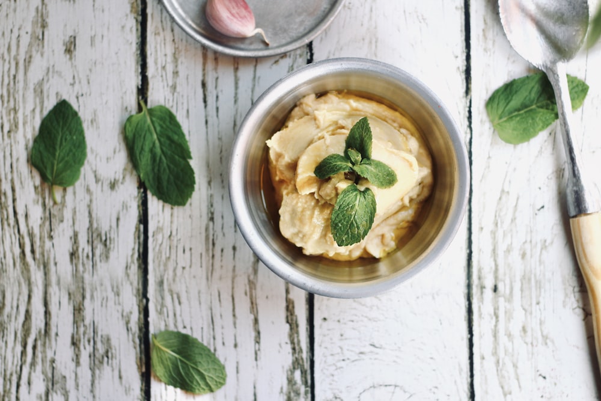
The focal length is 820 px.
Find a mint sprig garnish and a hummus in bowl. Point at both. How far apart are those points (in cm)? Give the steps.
Mint sprig garnish: at (353, 198), depth ≈ 35.1 cm
Hummus in bowl: at (407, 159), depth ≈ 36.1 cm
Gap in the image plane ≈ 3.0 cm
Depth gap = 36.1 - 35.1 = 1.0 cm
Total distance = √(gap in the image plane² + depth gap²) = √(3.0² + 1.0²) = 3.2 cm
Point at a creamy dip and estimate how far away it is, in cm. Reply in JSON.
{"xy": [322, 195], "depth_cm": 36.6}
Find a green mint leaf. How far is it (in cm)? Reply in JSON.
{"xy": [161, 154], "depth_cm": 41.6}
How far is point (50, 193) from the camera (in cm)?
42.9
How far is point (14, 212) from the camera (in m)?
0.431
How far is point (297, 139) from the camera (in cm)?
37.4
